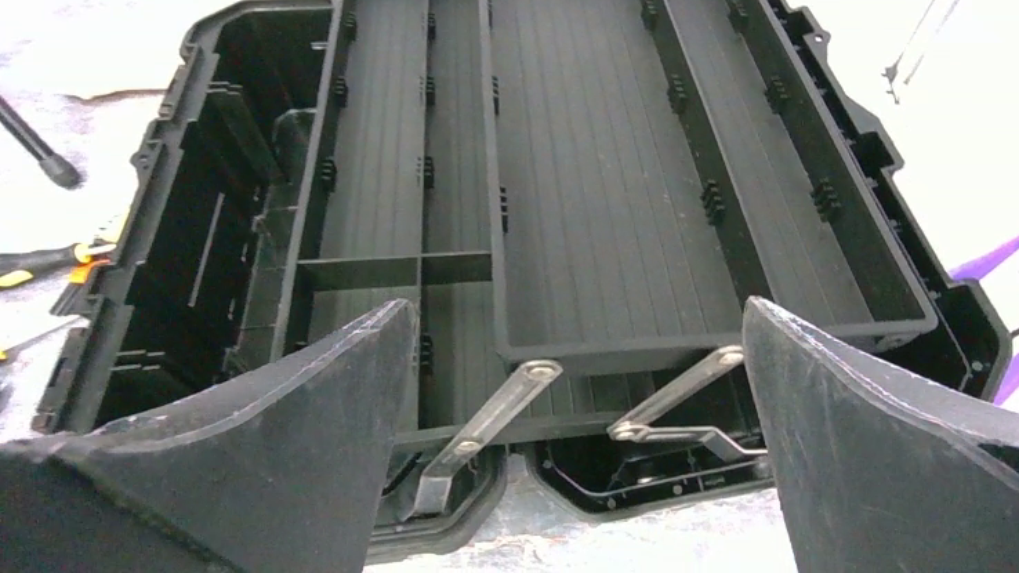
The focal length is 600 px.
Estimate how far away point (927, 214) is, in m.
0.54
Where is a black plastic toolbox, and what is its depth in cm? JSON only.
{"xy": [543, 141], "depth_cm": 27.4}
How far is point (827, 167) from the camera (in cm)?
26.6
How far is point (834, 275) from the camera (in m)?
0.25
